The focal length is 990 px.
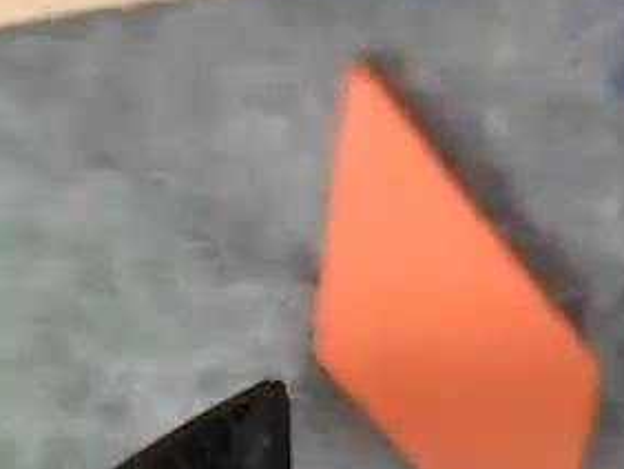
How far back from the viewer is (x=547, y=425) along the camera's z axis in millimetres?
124

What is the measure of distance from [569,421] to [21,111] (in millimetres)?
76

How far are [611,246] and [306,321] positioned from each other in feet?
0.13

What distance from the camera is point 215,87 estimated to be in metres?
0.12

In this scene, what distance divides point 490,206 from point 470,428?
0.092 ft

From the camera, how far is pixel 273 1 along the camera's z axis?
11.4 cm

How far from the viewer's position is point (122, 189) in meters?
0.12

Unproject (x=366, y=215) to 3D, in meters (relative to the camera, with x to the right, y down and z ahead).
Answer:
(0.006, -0.002, 0.116)

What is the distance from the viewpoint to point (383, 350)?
122 millimetres

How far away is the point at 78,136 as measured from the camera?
4.72 inches

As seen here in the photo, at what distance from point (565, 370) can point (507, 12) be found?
44mm

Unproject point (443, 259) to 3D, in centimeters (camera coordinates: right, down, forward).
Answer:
(1.5, 0.3, 11.7)

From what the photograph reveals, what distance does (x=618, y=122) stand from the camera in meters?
0.12

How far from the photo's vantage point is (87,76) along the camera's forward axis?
11.7 cm

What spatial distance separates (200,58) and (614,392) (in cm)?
6.8

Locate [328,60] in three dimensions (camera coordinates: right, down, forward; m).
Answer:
(0.002, -0.020, 0.116)

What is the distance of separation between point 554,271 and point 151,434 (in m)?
0.06

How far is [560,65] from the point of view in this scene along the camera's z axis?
11.5 centimetres
